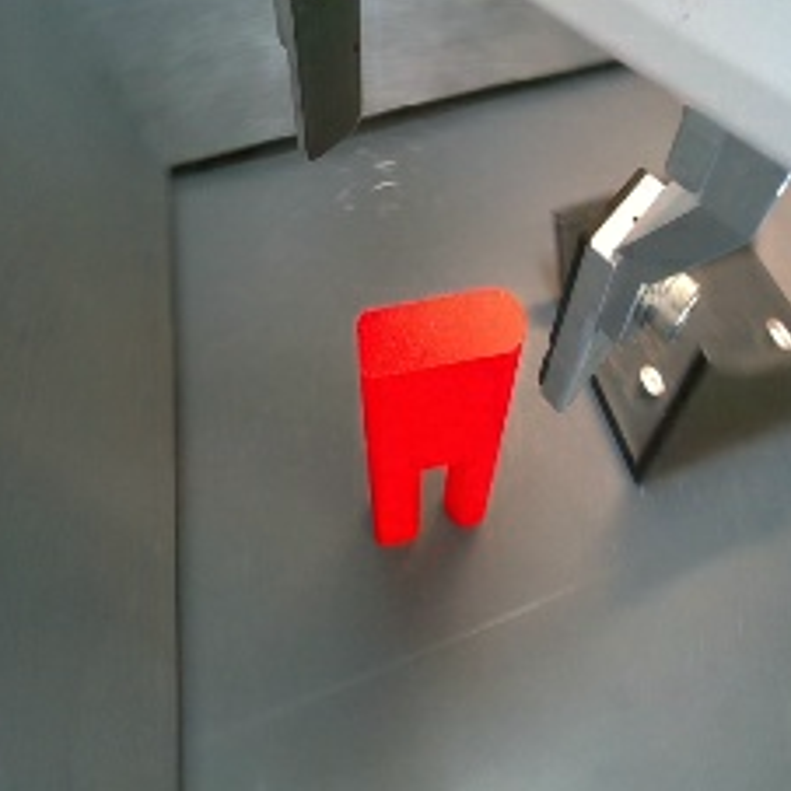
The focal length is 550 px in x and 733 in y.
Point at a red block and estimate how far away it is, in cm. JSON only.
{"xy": [435, 376], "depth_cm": 16.7}
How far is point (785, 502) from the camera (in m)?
0.251
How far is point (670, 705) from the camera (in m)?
0.214
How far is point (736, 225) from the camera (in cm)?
8.8
